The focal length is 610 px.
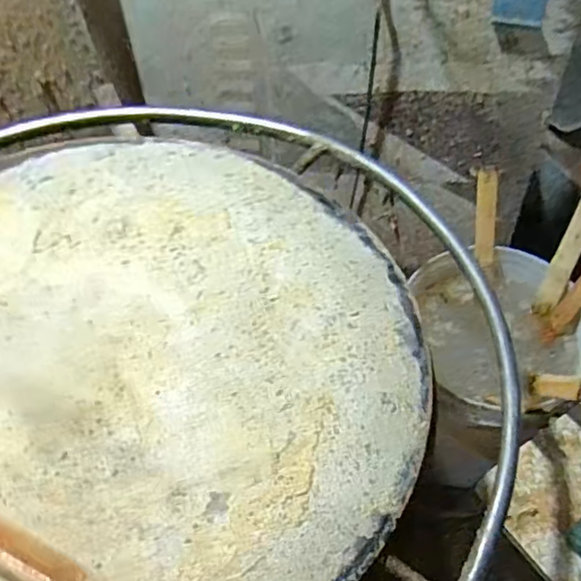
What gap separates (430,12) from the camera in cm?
90.3

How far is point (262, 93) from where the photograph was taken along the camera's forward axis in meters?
1.024

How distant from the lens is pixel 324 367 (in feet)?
1.996

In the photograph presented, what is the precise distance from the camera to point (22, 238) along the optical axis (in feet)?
2.412

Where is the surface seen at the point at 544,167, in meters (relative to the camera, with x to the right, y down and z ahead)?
(0.499, -0.220, 1.221)

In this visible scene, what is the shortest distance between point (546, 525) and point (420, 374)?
0.270 metres

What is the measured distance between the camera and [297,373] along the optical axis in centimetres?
60.4

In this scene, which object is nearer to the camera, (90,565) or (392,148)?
(90,565)

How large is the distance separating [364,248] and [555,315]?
0.367 meters

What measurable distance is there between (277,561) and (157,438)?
0.542 ft

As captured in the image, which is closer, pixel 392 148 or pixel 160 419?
pixel 160 419

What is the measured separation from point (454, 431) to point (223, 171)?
1.431ft

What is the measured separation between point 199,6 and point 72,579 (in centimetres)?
77.4

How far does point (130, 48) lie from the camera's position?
3.381ft

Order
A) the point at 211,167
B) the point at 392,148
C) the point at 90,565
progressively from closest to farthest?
the point at 90,565, the point at 211,167, the point at 392,148

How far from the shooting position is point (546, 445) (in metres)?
0.738

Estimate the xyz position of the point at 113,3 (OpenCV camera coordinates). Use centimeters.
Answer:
(-22.7, -36.3, 100.4)

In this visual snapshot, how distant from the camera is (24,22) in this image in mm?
968

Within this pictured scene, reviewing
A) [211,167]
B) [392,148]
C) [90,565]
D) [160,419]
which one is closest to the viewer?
[90,565]

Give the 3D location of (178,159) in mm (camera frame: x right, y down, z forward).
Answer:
(-124, -137, 810)

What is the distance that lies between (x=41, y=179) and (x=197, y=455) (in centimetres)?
40.8

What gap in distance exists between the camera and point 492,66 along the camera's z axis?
3.027 ft

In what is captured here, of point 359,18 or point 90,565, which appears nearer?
point 90,565
